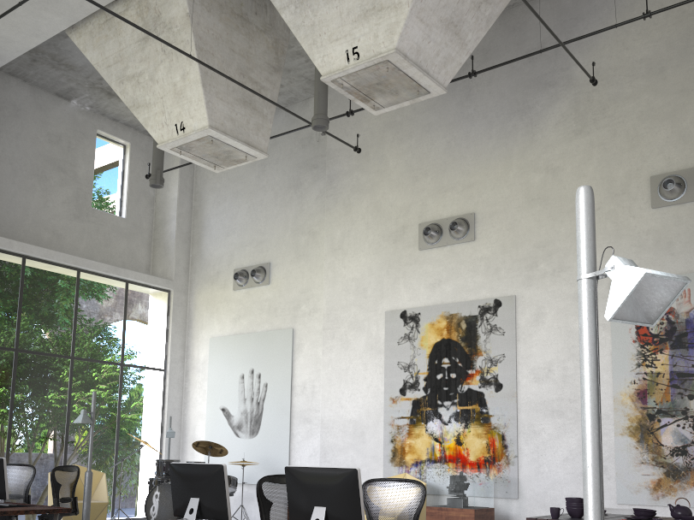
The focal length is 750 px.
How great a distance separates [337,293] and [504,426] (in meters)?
4.00

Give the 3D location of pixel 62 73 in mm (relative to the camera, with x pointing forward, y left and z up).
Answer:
(14861, 5486, 3549)

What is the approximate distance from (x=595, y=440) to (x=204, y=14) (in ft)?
32.6

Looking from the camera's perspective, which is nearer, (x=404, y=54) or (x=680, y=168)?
(x=404, y=54)

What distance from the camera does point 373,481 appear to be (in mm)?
6394

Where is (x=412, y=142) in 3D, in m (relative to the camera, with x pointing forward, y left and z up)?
(13.26, -1.11, 1.99)

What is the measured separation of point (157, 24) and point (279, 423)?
24.0 feet

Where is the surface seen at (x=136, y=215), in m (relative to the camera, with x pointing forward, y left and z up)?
(16.83, 4.68, 0.97)

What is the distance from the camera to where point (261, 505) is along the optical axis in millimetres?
6662

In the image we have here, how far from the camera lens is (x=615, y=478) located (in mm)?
9901

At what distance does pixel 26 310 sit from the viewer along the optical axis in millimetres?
33060

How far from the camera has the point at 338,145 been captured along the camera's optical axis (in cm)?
1428

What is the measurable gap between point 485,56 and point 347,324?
16.3 ft

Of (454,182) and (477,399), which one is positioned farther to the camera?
(454,182)

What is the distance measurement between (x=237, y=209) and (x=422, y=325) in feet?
19.0

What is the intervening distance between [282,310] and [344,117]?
3.83 meters

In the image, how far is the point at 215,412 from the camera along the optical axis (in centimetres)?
1531

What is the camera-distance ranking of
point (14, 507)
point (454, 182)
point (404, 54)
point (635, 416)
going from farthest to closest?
point (454, 182), point (635, 416), point (404, 54), point (14, 507)

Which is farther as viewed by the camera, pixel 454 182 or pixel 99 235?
pixel 99 235

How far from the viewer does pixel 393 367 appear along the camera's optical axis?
1241cm

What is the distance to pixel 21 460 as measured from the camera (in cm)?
3394

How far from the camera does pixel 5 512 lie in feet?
24.8

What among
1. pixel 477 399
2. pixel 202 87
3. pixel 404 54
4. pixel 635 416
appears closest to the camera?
pixel 404 54
